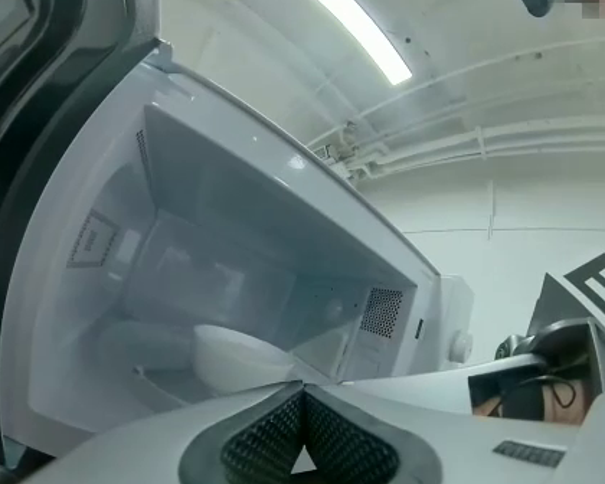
Input: Report the depth value at the spot at (454, 205).
Output: 2.03 m
Input: Given the spot at (156, 272) and the spot at (378, 182), return the one closer to the camera.
Output: the spot at (156, 272)
Input: Depth reading at the spot at (415, 159)?
Output: 2.26 m
Input: I need to know: is the spot at (395, 417) over 0.03 m from the camera? Reply YES or NO.
Output: YES
Input: Give me the depth of the spot at (287, 71).
Output: 2.37 m
